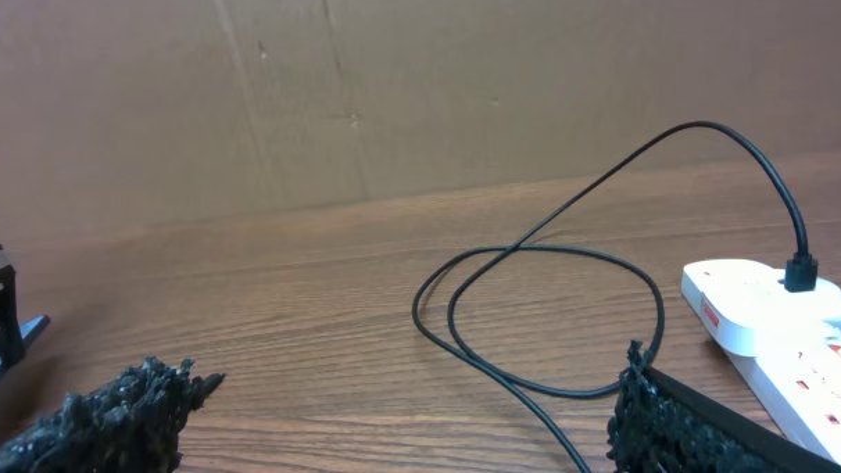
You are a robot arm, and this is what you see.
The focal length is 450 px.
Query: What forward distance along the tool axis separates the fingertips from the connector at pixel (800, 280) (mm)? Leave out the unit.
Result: 154
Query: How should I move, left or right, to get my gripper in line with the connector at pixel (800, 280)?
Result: right
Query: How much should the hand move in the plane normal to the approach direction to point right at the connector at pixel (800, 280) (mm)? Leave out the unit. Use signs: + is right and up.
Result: 232, -70
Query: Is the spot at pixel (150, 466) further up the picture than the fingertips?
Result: no
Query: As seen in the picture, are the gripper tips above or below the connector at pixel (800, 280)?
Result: below
